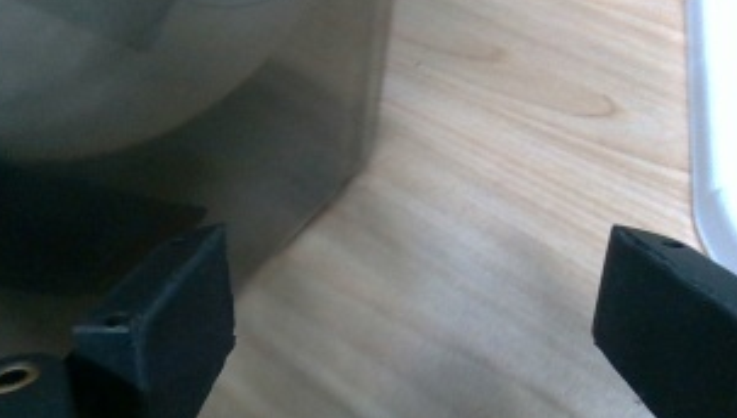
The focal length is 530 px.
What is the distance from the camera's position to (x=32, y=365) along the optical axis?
0.06m

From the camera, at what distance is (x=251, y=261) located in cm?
13.8

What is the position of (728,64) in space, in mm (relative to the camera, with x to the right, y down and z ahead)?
(122, -49, 182)

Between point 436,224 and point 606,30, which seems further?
point 606,30

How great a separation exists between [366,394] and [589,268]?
0.221ft

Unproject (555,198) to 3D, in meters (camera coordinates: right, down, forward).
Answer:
(0.054, -0.003, 0.152)

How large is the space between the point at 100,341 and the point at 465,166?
0.387ft

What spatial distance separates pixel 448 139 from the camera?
16.5 centimetres

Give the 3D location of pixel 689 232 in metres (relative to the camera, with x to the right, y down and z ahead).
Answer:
(0.088, 0.006, 0.145)

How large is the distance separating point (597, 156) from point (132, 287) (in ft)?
0.45

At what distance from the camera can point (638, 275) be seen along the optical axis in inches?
3.42

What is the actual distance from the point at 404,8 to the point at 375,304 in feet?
0.40

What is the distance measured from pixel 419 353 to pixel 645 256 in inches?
2.35

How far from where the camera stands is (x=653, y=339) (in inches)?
3.26

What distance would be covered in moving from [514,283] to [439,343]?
0.03 metres

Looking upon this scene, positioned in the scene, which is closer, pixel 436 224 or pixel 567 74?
pixel 436 224

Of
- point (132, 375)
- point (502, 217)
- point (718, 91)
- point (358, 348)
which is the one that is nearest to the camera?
point (132, 375)

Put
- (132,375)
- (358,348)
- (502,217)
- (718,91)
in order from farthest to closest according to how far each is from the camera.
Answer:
(718,91)
(502,217)
(358,348)
(132,375)

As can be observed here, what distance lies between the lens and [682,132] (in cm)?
16.5

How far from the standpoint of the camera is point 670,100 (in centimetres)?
17.3

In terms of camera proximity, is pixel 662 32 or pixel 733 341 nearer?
pixel 733 341

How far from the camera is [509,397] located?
0.12 meters

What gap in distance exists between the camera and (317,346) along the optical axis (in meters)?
0.13
